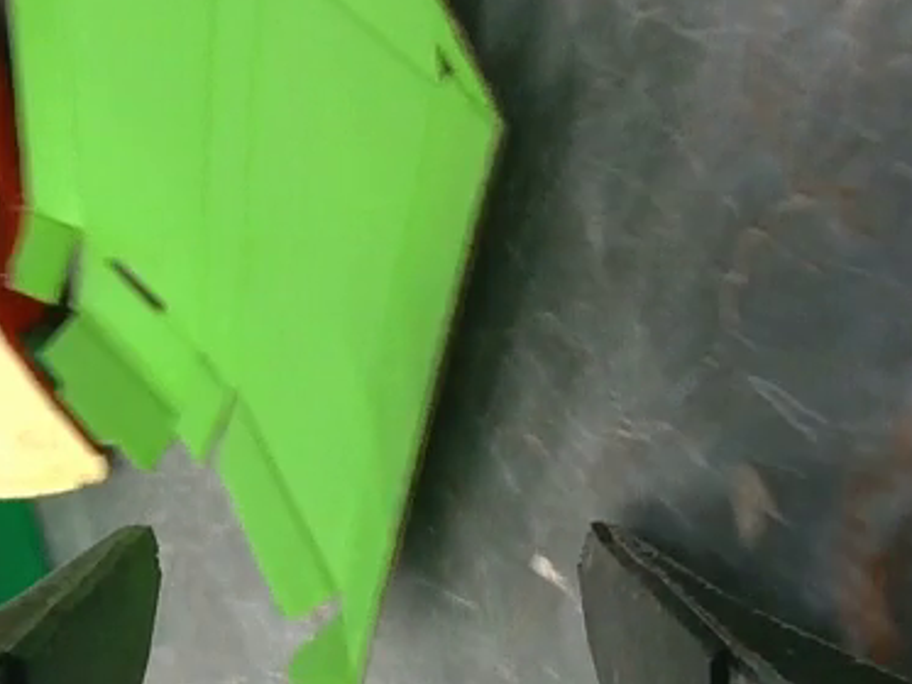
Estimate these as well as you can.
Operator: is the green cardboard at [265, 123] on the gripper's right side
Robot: no
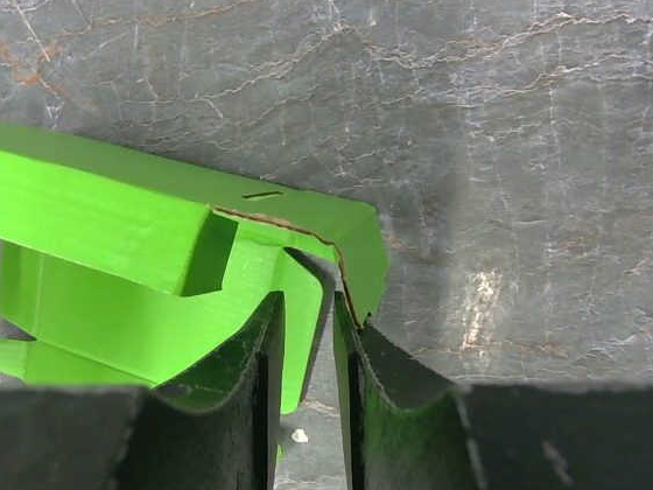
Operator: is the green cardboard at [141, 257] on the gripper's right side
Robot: no
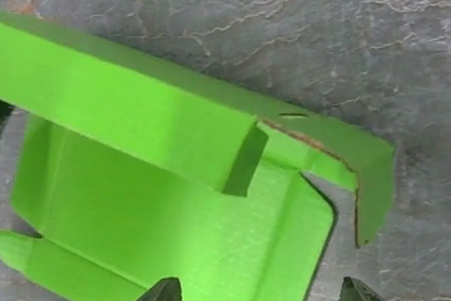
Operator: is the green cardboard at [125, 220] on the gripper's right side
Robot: no
